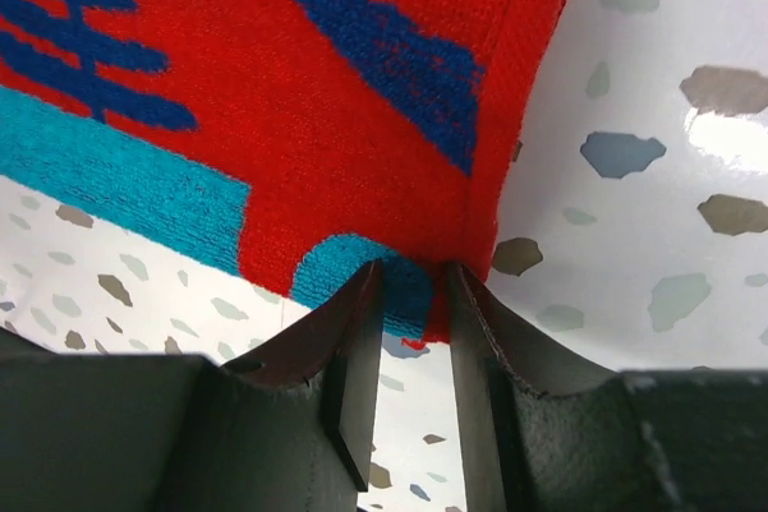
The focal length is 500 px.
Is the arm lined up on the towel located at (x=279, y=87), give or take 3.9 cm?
No

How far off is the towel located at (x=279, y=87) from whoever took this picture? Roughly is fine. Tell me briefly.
13 cm or so.

